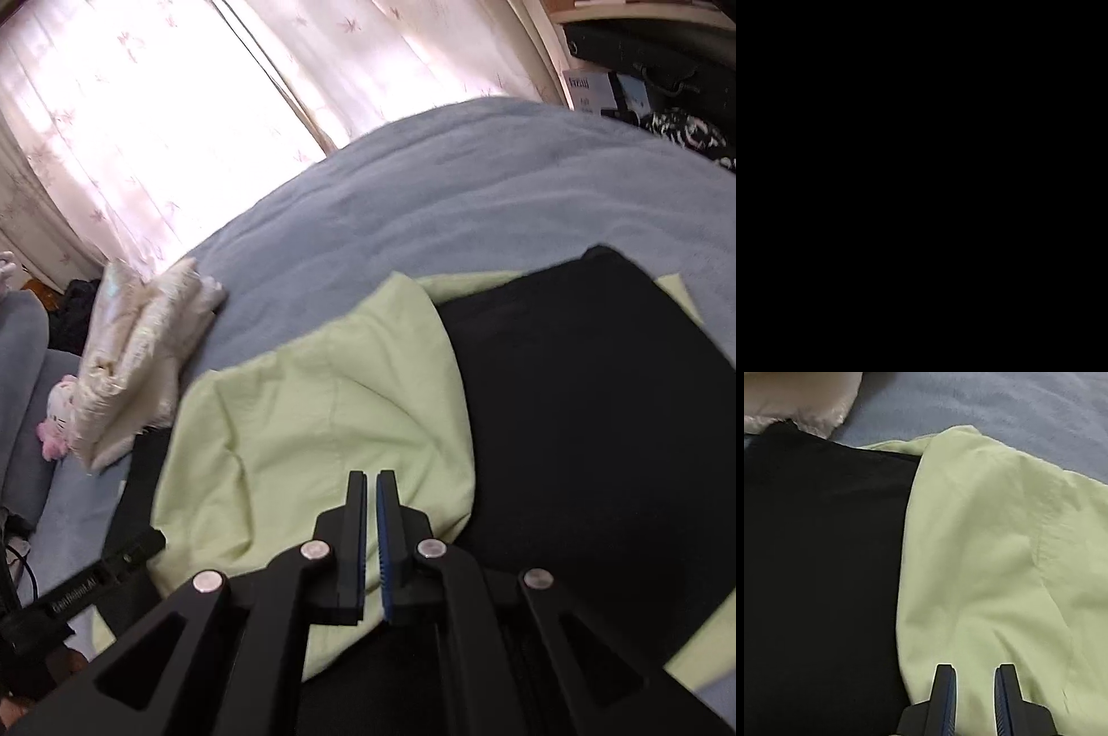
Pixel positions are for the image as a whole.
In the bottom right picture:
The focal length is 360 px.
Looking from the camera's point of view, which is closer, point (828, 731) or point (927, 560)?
point (828, 731)

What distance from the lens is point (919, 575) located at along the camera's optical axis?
17.0 centimetres

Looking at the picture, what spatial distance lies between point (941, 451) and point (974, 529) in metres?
0.063

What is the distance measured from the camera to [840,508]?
0.213 metres

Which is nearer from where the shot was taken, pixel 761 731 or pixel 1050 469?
pixel 761 731

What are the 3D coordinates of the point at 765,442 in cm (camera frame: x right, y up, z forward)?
(-11.5, 8.1, 23.2)

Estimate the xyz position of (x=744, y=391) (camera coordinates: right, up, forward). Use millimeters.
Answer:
(-143, 128, 235)

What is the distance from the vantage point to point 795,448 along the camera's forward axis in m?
0.234

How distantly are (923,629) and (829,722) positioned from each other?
0.059 meters

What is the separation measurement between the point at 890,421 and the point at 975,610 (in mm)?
193

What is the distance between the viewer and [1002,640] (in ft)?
0.530

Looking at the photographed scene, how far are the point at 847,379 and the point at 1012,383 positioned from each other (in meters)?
0.194

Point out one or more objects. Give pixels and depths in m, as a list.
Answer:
- bed (1059, 383): 0.395 m

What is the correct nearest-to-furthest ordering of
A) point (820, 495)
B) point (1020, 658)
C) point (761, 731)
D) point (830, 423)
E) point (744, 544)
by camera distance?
1. point (761, 731)
2. point (1020, 658)
3. point (744, 544)
4. point (820, 495)
5. point (830, 423)

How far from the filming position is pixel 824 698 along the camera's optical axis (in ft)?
0.471

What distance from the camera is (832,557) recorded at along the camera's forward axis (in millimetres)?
189

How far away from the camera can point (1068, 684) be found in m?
0.152

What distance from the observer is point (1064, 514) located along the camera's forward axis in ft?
0.734
